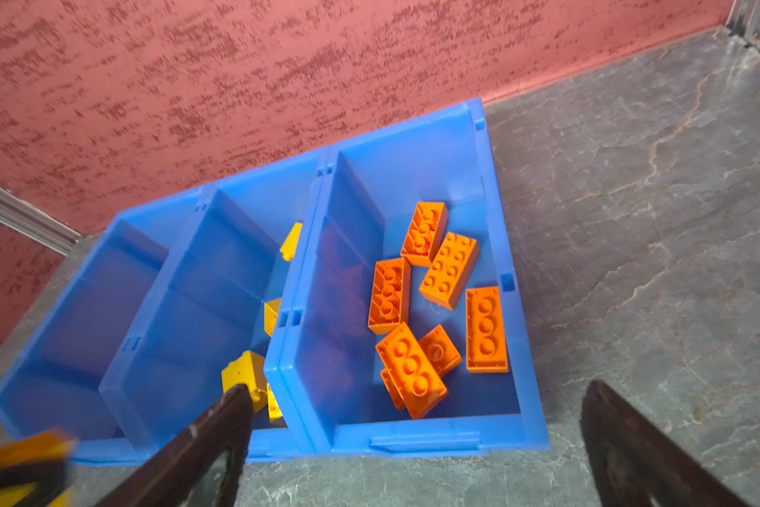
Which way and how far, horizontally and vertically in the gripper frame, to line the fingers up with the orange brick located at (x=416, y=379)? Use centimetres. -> 0.5 cm right / 13.9 cm down
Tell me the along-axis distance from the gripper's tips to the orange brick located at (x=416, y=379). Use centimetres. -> 11.7 cm
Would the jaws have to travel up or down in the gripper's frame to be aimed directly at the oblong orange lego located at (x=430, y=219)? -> down
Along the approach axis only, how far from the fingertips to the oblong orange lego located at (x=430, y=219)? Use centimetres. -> 25.2 cm
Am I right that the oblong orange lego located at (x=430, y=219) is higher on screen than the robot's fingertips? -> yes
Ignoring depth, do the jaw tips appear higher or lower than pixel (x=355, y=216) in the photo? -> lower
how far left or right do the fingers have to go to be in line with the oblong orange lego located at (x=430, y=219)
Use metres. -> 0.022 m right
